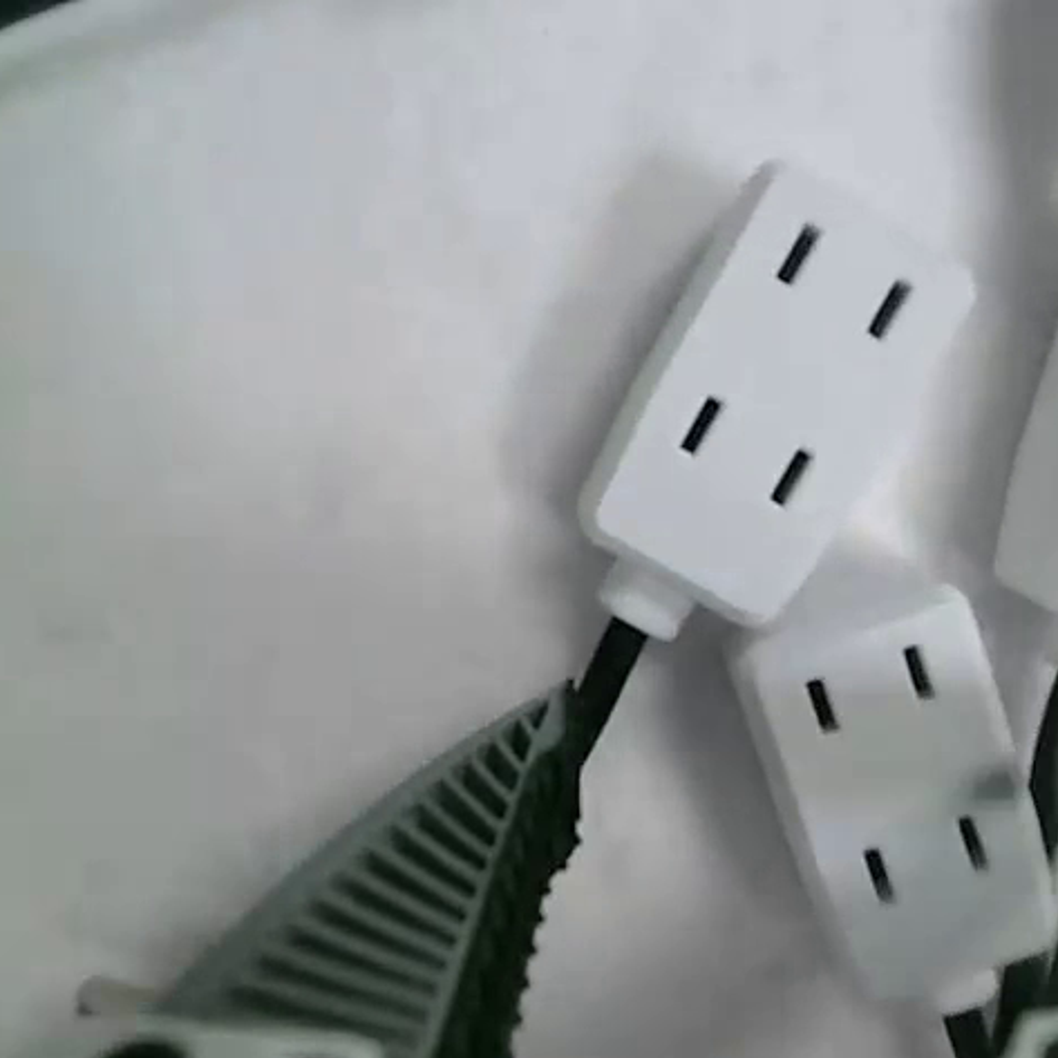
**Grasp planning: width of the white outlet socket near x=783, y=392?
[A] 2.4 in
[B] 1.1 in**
[B]

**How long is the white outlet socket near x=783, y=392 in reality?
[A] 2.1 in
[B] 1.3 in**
[A]

